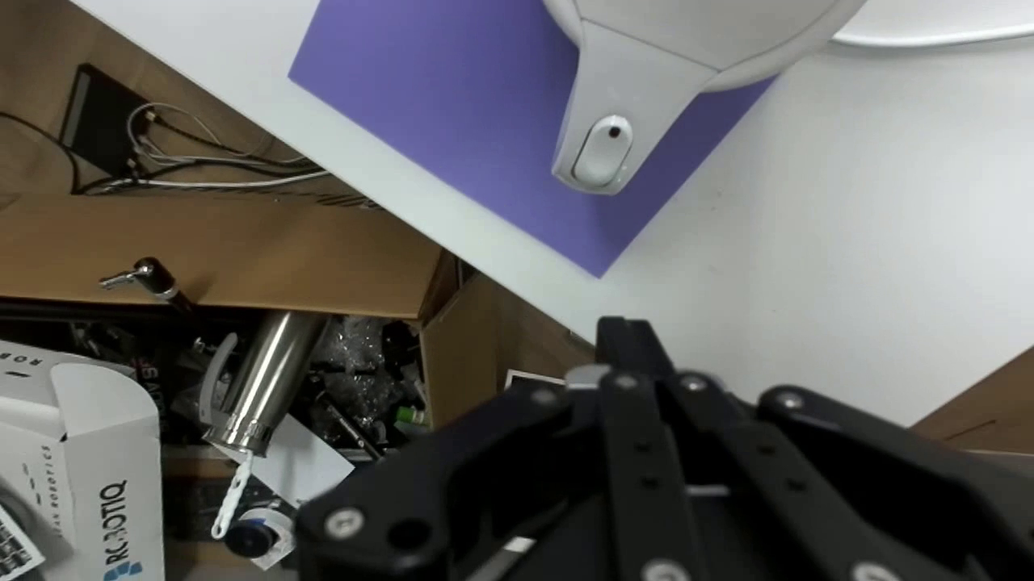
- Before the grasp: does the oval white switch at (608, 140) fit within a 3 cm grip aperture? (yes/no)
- Yes.
